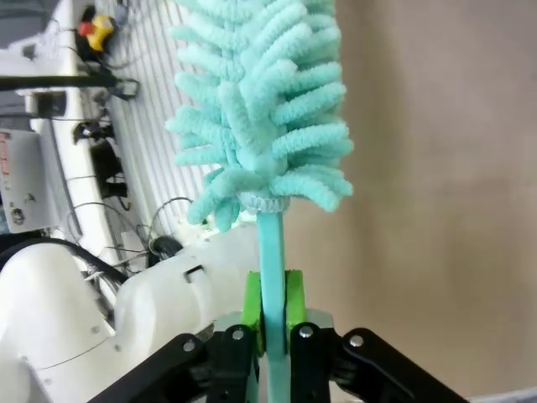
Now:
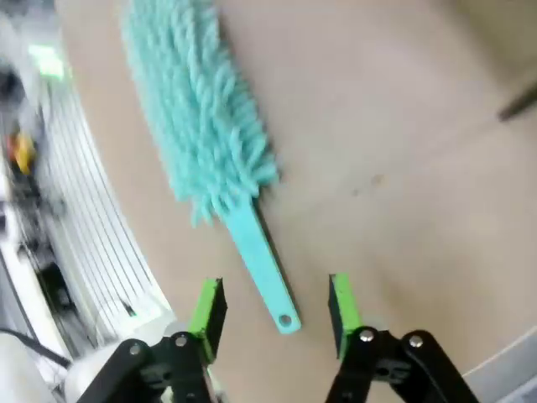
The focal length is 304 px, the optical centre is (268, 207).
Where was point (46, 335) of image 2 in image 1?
[91, 227]
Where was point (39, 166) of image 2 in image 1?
[113, 43]
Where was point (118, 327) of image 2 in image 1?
[178, 229]
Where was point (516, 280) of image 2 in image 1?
out of view
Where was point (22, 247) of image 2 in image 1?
[79, 126]
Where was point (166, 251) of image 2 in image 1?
hidden
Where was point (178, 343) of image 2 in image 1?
on the gripper
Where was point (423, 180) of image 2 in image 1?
out of view
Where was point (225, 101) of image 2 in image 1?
moved
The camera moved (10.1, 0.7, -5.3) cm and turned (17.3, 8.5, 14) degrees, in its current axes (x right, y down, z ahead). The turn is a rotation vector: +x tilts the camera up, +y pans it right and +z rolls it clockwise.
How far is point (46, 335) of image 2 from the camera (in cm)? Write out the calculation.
In image 1: (91, 227)
Lens distortion: too large to triangulate
Depth by eye ≈ 62.6 cm
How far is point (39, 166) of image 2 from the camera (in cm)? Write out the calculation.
In image 1: (113, 43)
Lens distortion: too large to triangulate
Depth by eye ≈ 73.1 cm
